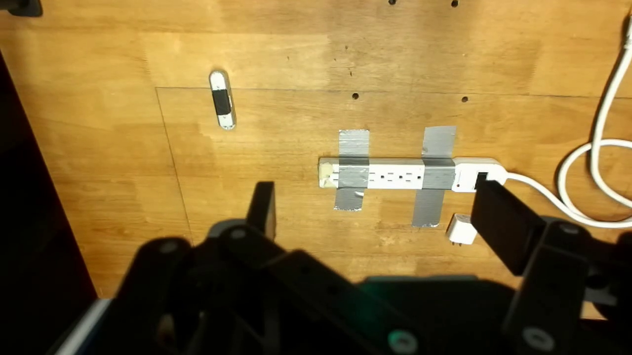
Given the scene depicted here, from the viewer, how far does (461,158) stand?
578 mm

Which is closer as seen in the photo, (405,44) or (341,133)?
(405,44)

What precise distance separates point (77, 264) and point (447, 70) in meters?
0.77

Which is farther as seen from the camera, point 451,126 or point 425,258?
point 425,258

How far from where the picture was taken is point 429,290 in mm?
90

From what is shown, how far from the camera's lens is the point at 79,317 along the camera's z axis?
2.396ft

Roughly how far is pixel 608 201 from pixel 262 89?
0.59 meters

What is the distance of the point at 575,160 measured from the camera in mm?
566

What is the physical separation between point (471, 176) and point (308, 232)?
0.970 feet

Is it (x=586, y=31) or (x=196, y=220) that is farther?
(x=196, y=220)

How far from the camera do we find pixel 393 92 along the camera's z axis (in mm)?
536

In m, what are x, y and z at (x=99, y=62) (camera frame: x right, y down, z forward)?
(-0.327, -0.176, 0.546)

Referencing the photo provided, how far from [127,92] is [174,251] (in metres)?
0.55

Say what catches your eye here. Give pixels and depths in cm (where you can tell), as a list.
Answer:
- adapter [395,170]: 56.8 cm
- dark band [222,102]

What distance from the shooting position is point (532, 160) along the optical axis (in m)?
0.57

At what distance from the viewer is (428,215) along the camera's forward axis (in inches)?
24.86

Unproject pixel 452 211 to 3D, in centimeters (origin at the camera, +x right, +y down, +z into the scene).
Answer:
(23.3, 5.6, 62.6)

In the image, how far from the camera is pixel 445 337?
77 millimetres
